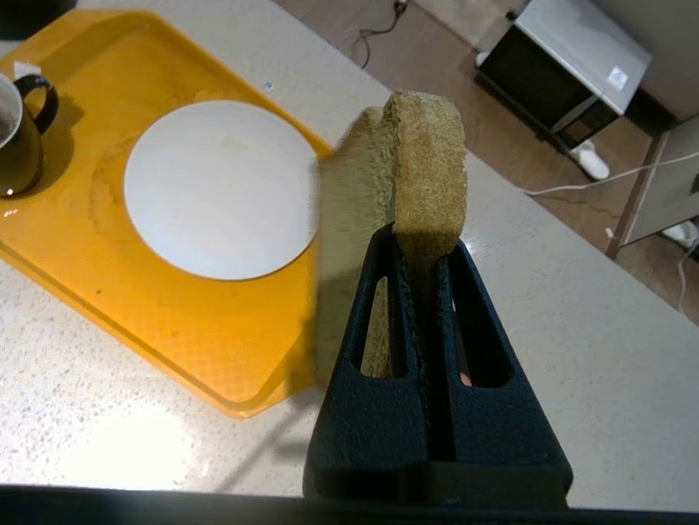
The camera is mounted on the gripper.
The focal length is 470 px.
Give the depth of the crust located at (428, 161) relative to the camera. (in inches)
The depth is 4.1 inches.
Under 30 inches from the camera, pixel (144, 446)?
Yep
Looking at this photo, what's the depth of pixel (686, 425)? (in inches)
23.6 inches or so.
What's the distance from my viewpoint to pixel (45, 338)? (in inches)
The camera is 17.4 inches from pixel (45, 338).
From this vantage point, how far off is pixel (57, 199)? (in inches)
18.7 inches or so.
Given pixel (557, 386) and pixel (424, 65), return the one closer to the camera.
Pixel (557, 386) is nearer.
What's the 3D distance pixel (424, 65) to the crust located at (428, 161)? (in inches)
Straight line: 71.1 inches.
What's the 3D distance pixel (45, 338) to pixel (557, 386)? (in inches)
22.1 inches or so.
